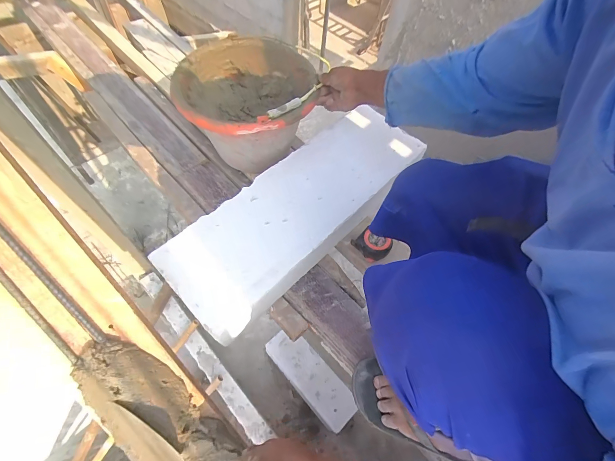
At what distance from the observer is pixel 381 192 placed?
613 mm

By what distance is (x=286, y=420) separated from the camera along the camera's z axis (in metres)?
1.65

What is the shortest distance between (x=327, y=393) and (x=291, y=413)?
304 mm

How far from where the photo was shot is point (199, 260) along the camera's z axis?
1.646ft

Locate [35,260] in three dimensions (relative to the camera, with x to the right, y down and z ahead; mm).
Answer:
(-311, 34, 339)

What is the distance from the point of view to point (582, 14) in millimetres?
221

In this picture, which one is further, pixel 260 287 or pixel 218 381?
pixel 218 381

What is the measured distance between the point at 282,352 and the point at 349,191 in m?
1.27

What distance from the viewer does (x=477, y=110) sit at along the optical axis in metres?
0.37

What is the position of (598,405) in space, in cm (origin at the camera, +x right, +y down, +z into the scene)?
(15.6, 9.4, 15.9)

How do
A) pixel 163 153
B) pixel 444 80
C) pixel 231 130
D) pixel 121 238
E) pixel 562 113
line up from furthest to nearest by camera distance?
1. pixel 121 238
2. pixel 163 153
3. pixel 231 130
4. pixel 444 80
5. pixel 562 113

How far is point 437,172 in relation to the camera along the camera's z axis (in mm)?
454

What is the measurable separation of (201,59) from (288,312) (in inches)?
21.41

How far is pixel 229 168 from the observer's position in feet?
2.32

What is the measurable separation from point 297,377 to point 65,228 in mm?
1444

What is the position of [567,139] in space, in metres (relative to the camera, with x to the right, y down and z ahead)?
(0.224, -0.078, 0.256)

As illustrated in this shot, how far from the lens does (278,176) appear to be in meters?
0.60

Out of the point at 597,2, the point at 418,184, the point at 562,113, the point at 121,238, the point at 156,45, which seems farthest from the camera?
the point at 121,238

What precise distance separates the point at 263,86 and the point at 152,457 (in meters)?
0.68

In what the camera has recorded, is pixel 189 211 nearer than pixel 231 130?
No

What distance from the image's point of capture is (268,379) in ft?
5.75

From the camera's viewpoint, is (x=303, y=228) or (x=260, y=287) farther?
(x=303, y=228)

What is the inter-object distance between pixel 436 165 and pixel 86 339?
0.54m
